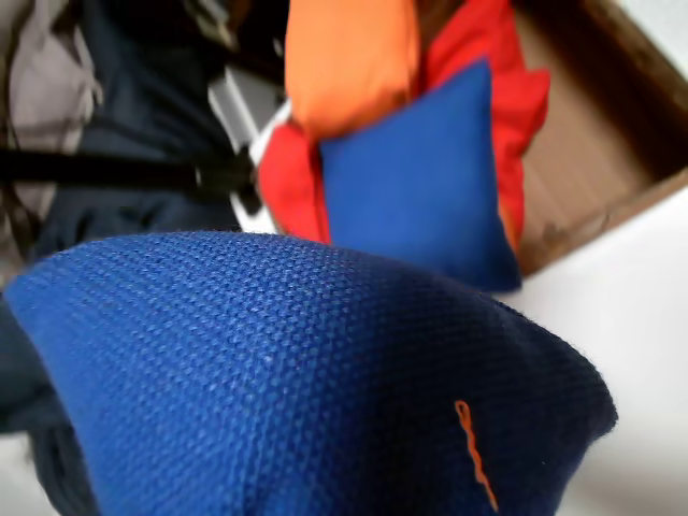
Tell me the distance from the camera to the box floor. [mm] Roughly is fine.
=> 191
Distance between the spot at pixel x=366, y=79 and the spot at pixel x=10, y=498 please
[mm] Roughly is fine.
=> 1119
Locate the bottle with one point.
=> not found
